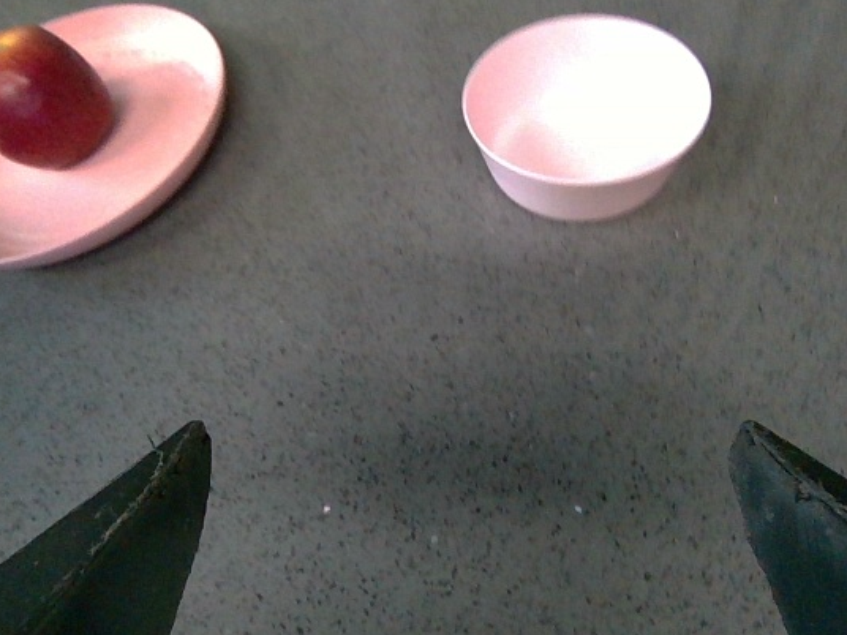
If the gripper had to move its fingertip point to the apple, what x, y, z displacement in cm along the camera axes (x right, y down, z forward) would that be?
(-23.2, -13.8, 26.6)
